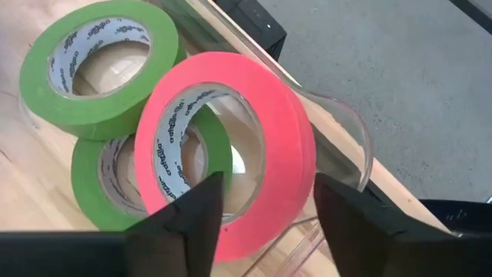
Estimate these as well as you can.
Q1. remaining fingertip advance to the pink roll @ <254, 146>? I need it in m. Round it. Answer in JSON.
A1. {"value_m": 0.08}

Q2. Gripper pointing at the pink roll @ <254, 146> with under 0.029 meters of offset from its axis? Answer in JSON.
A2. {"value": true}

